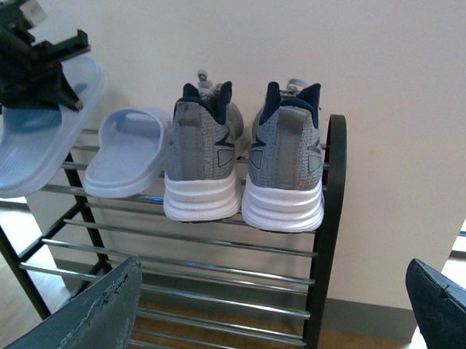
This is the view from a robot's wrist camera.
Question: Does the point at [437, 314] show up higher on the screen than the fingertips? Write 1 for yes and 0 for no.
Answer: 0

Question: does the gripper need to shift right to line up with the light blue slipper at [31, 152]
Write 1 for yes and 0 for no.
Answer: 0

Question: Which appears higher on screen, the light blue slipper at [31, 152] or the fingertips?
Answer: the light blue slipper at [31, 152]

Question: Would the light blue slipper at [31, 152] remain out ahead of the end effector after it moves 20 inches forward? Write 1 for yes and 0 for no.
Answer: 0

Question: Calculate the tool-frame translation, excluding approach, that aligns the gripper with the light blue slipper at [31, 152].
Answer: left by 10.7 inches / down by 3.1 inches

